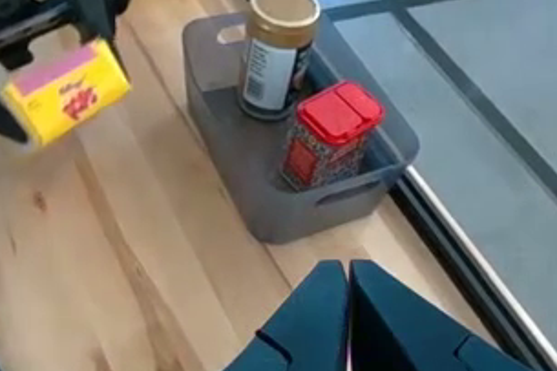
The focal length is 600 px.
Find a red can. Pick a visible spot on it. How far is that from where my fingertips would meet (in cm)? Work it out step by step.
Where the fingertips would meet: pixel (359, 294), depth ≈ 10.9 cm
Red can: pixel (338, 114), depth ≈ 46.6 cm
Forward = object depth - fingertip depth = 46.6 - 10.9 = 35.7 cm
Right of the fingertips ≈ 1.9 cm
Down from the fingertips ≈ -8.0 cm
Straight-line distance = sqrt(forward^2 + right^2 + down^2) = sqrt(35.7^2 + 1.9^2 + (-8.0)^2) = 36.6 cm
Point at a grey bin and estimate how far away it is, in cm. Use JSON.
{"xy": [287, 212], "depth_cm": 44.5}
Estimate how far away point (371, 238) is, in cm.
50.8
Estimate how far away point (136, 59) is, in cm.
57.9
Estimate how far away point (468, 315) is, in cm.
48.2
